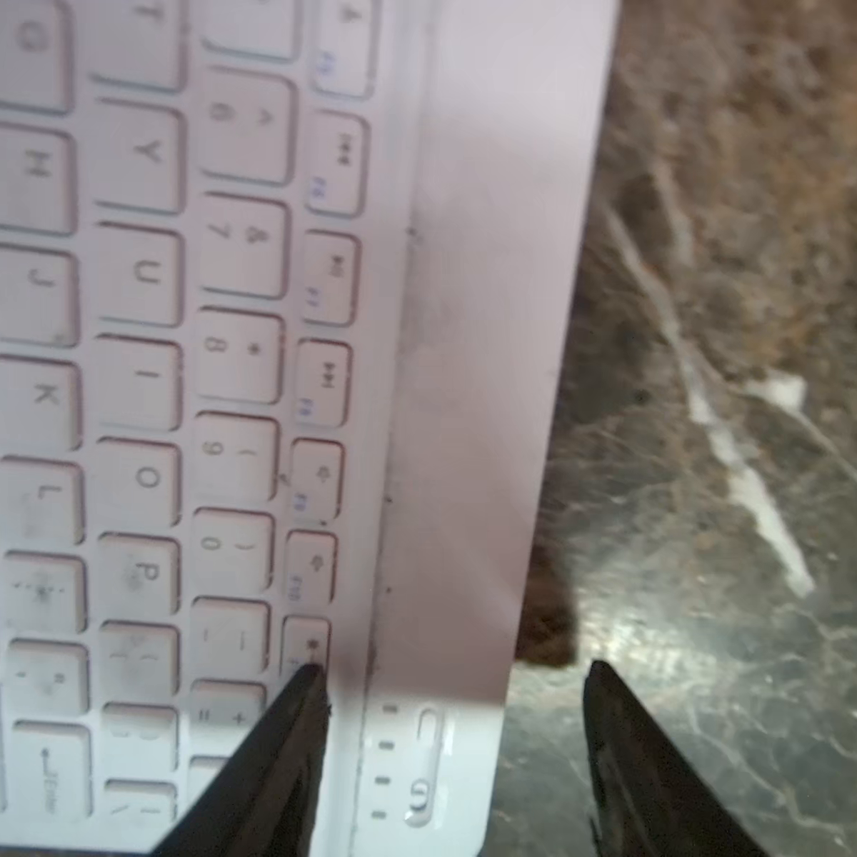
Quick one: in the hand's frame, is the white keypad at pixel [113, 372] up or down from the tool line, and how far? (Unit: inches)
up by 2.3 in

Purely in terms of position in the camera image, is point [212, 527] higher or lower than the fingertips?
higher

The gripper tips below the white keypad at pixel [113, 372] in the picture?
yes

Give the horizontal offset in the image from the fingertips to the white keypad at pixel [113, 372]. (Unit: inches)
left by 2.2 in

